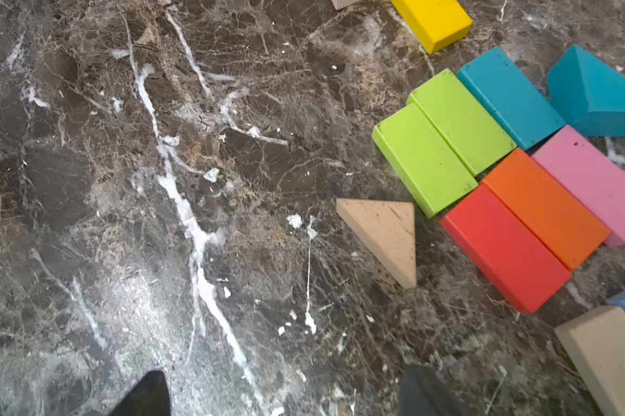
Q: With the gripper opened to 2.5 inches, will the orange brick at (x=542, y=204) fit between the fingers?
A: yes
